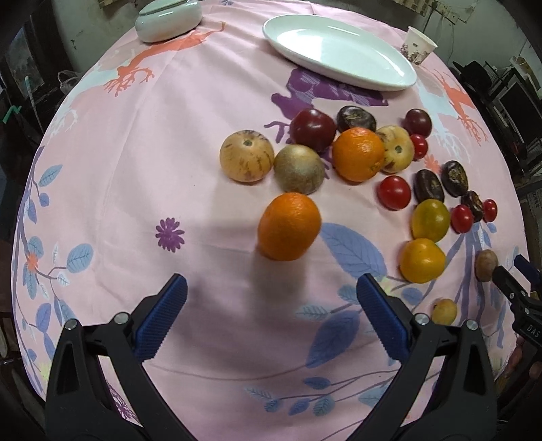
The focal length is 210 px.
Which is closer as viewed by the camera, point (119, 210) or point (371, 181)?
point (119, 210)

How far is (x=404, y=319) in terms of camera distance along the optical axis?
0.064 meters

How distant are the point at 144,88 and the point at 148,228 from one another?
19.8 cm

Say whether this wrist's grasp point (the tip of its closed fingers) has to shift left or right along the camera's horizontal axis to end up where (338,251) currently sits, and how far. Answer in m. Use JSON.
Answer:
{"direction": "right", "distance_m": 0.054}

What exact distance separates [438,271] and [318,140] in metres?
0.149

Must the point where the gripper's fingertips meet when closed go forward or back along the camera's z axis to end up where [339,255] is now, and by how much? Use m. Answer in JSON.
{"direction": "forward", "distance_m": 0.025}

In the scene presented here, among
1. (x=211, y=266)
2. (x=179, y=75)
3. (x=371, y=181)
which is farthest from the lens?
(x=179, y=75)

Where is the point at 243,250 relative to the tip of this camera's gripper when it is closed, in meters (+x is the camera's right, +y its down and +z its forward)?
(-0.020, -0.009, 0.020)

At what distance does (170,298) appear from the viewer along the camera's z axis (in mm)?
88

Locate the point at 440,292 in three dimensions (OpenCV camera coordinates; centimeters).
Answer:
(17.2, 7.8, 14.9)

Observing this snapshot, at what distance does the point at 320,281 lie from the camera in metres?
0.148

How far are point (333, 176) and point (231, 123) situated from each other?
0.110 m

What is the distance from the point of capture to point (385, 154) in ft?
0.537

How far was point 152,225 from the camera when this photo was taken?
0.490ft

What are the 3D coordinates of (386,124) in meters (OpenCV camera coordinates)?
(0.139, -0.110, 0.206)

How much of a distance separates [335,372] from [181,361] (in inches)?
4.64

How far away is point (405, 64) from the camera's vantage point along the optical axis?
234mm

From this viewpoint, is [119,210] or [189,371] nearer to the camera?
[189,371]

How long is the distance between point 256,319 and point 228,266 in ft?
0.141

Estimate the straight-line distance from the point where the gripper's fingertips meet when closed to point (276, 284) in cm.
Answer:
2.0

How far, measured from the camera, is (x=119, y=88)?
19.9 cm

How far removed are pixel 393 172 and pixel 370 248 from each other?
0.260ft

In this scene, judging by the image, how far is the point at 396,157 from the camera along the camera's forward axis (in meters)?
0.163

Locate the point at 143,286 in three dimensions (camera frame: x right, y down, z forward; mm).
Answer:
(-99, 55, 134)

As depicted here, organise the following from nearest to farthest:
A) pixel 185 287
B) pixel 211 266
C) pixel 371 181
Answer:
pixel 185 287 < pixel 211 266 < pixel 371 181

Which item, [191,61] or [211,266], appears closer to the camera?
[211,266]

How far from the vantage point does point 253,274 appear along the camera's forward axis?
145 mm
